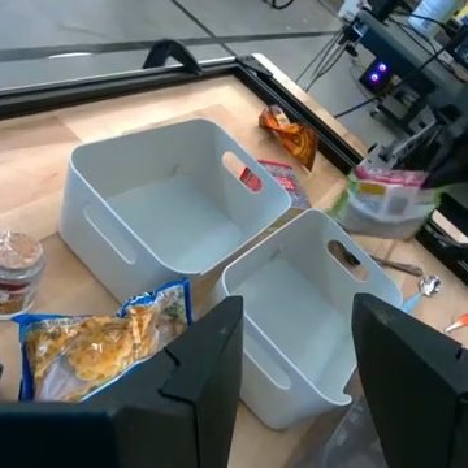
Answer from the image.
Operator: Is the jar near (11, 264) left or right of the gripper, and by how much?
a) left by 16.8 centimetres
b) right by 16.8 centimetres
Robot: a
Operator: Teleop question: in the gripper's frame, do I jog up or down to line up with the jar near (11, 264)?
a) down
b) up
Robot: a
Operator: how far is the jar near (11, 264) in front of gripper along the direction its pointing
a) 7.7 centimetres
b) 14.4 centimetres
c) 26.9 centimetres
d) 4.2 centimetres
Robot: b
